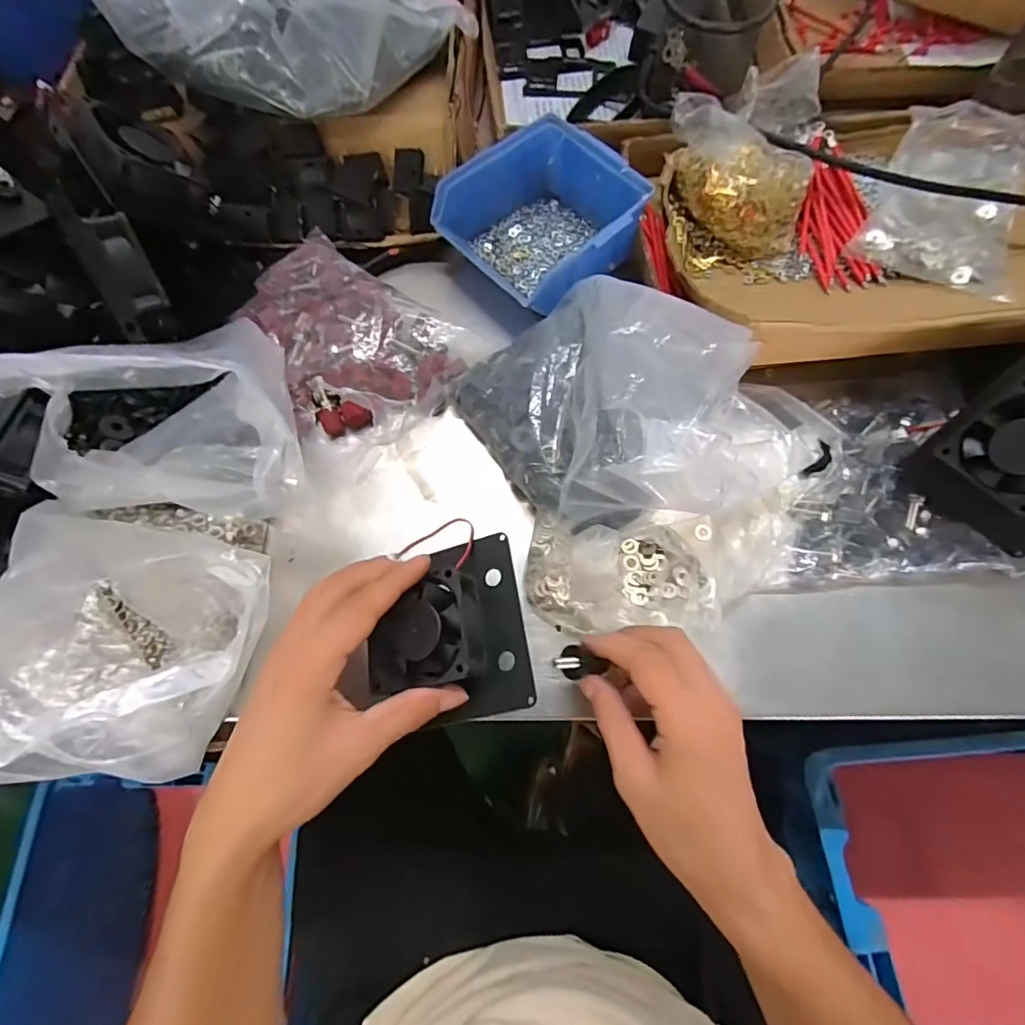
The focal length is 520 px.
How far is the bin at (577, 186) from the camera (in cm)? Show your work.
Edge pixels: (480, 152), (611, 272)
True size: about 14.4 cm
Size in the image = sqrt((611 - 480)^2 + (272 - 152)^2) = 178 px
Depth = focal length * true size / size in the image = 520 * 14.4 / 178 = 42.1 cm
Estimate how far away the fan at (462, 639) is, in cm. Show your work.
Edge pixels: (452, 547), (451, 722)
True size: about 9.6 cm
Size in the image = sqrt((452 - 451)^2 + (722 - 547)^2) = 175 px
Depth = focal length * true size / size in the image = 520 * 9.6 / 175 = 28.5 cm
